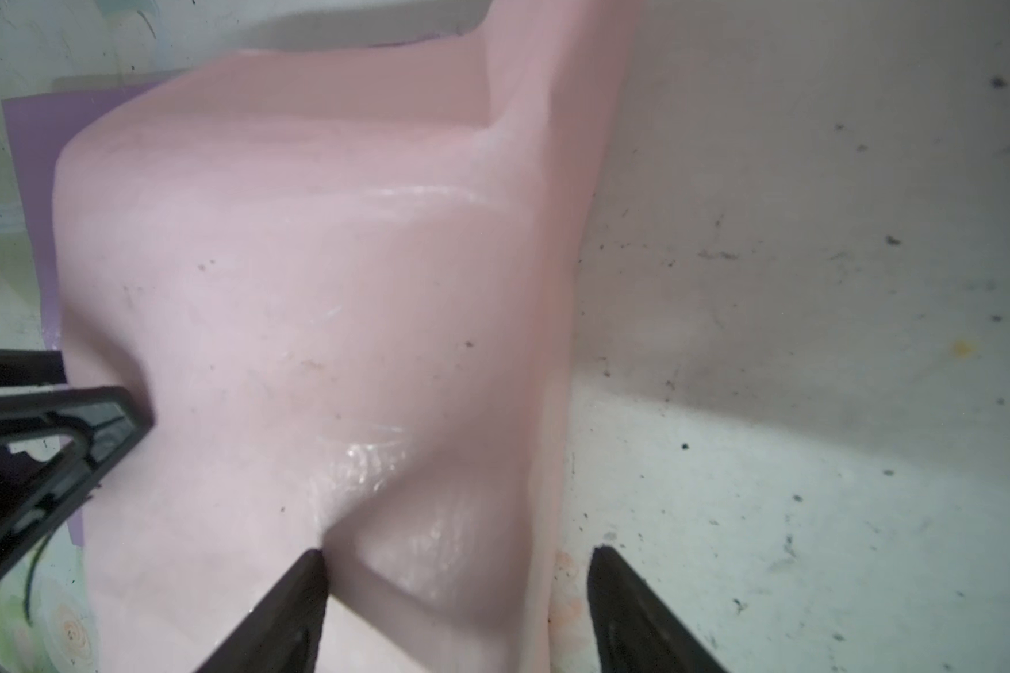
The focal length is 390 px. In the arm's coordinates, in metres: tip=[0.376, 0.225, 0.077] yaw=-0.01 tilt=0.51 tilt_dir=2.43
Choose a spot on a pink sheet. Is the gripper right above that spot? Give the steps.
Pink sheet: at (322, 216)
Going straight down, the gripper lands at: (455, 569)
Gap right in the picture ~ -0.020 m
Gap up in the picture ~ 0.077 m
Picture right, in the arm's axes = (cos(yaw), sin(yaw)) = (cos(-0.01), sin(-0.01)) = (1.000, -0.010)
Picture up, in the arm's axes = (-sin(yaw), cos(yaw)) = (0.010, 1.000)
Move = gap right * picture right + gap up * picture up = -0.020 * (1.000, -0.010) + 0.077 * (0.010, 1.000) = (-0.019, 0.077) m
Target = tip + move = (0.376, 0.225) + (-0.019, 0.077) = (0.357, 0.302) m
Distance to move = sqrt((-0.019)**2 + 0.077**2) = 0.079 m
Lined up (within 0.02 m)? 0.079 >= 0.02, so no
